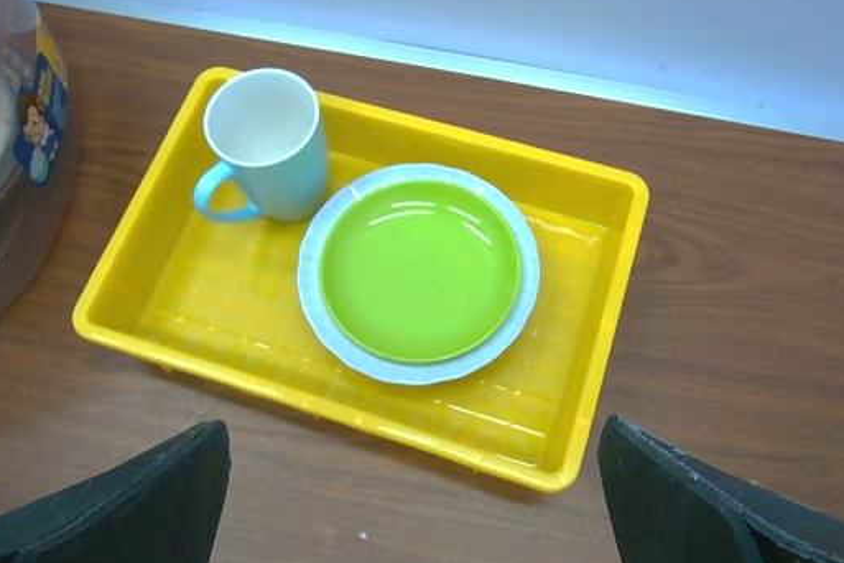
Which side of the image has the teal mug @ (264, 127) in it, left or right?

left

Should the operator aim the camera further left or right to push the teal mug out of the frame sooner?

right

